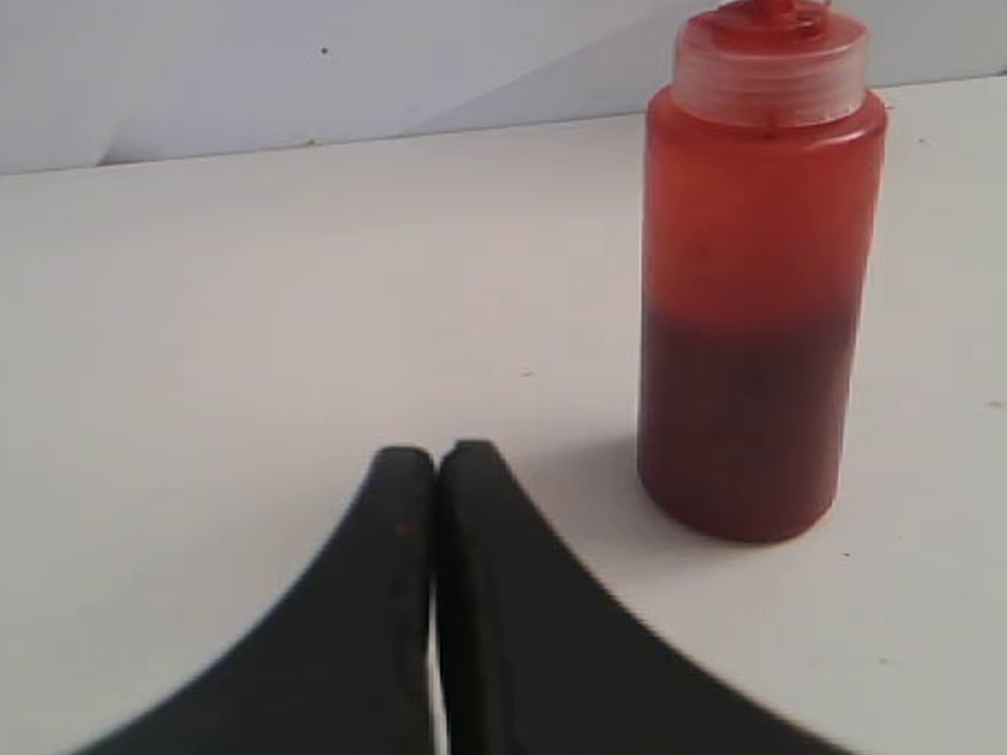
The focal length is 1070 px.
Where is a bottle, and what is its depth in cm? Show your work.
Position in the image: (754, 241)
Endpoints: (645, 208), (874, 229)
Apparent span = √((874 − 645)² + (229 − 208)²) = 230 px
Actual span ≈ 6.7 cm
Distance from the camera = focal length × actual span / apparent span = 1070 × 6.7 / 230 = 31.2 cm
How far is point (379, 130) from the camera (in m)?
0.71
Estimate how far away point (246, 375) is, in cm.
48.0
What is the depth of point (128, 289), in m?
0.56
